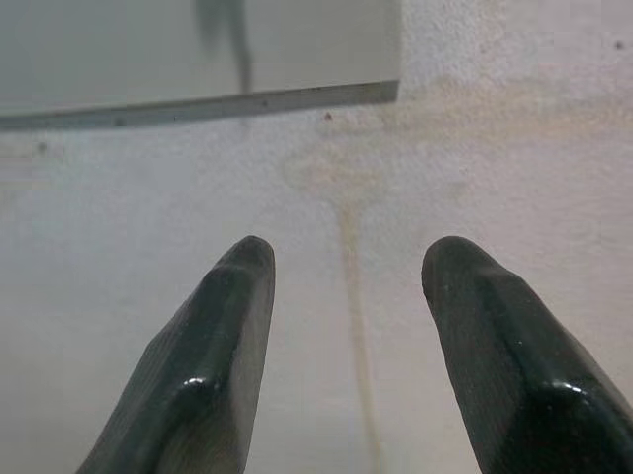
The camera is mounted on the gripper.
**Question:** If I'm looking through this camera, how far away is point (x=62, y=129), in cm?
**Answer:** Roughly 21.1 cm.

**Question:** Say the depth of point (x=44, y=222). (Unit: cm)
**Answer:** It's 24.2 cm away.

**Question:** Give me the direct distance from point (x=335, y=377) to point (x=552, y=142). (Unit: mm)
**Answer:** Best guess: 193 mm.

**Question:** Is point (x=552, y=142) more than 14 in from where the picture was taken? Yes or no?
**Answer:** no

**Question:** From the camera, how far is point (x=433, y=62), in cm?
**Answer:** Depth: 17.7 cm.

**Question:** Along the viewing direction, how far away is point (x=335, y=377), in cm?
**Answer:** Around 27.4 cm.

